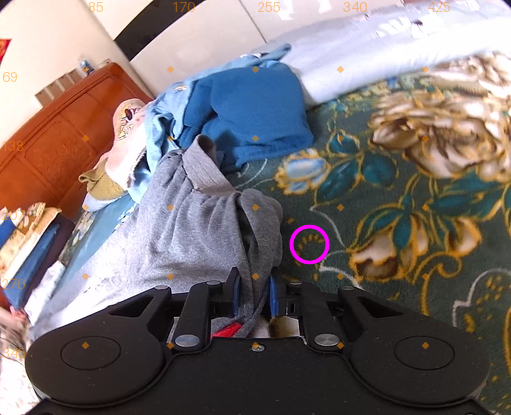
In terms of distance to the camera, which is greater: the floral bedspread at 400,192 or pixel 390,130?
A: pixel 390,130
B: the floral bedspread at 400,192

A

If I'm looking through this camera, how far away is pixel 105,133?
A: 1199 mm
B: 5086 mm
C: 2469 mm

A

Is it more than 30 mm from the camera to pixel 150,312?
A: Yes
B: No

A

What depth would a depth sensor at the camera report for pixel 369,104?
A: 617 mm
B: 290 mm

B

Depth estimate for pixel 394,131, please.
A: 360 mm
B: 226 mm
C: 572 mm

B

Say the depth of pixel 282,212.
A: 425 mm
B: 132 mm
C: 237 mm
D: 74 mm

C

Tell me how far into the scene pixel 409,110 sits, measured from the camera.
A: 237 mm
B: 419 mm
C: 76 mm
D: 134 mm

A

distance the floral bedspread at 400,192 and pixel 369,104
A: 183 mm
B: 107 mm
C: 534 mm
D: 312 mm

A

